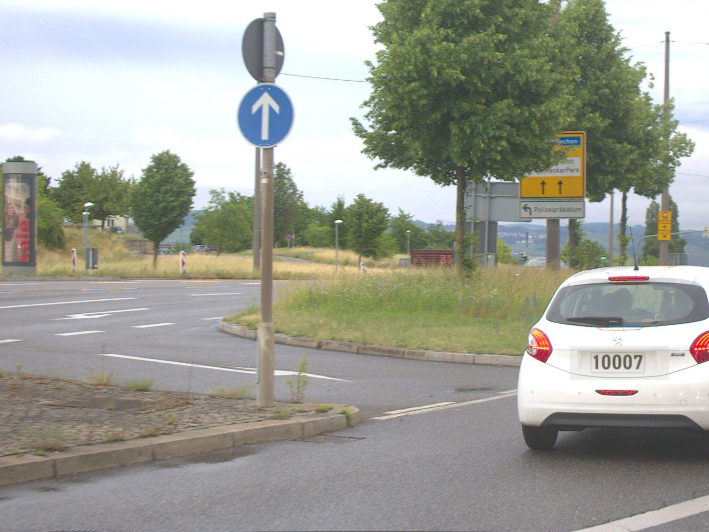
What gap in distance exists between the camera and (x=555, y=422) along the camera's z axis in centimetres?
1103

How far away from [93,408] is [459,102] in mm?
21858

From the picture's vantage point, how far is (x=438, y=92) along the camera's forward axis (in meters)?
33.6

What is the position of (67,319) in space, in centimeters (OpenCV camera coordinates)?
(-562, 103, 2968)

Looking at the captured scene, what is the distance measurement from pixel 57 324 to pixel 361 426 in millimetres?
15250

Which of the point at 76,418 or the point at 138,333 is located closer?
the point at 76,418

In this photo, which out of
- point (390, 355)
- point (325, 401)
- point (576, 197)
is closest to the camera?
point (325, 401)

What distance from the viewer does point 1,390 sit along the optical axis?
48.5 feet

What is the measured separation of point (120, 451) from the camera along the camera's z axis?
1110 centimetres

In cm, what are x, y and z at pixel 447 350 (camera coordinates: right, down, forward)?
(140, 126, 2286)

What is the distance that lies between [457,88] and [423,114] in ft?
3.49

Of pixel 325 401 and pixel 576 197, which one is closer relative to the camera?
pixel 325 401

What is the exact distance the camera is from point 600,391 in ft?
35.6

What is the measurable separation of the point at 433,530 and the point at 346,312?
20.7m

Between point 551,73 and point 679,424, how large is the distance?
24.2 m

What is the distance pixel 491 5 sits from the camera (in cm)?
3410

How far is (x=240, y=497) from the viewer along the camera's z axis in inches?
384

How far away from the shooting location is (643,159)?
1898 inches

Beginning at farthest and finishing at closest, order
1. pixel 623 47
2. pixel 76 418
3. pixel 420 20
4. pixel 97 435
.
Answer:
pixel 623 47
pixel 420 20
pixel 76 418
pixel 97 435

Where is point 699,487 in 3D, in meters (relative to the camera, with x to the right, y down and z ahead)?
(2.37, 1.51, 10.44)

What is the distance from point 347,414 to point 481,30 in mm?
22186

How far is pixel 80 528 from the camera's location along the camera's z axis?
28.7ft

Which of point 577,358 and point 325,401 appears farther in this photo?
point 325,401
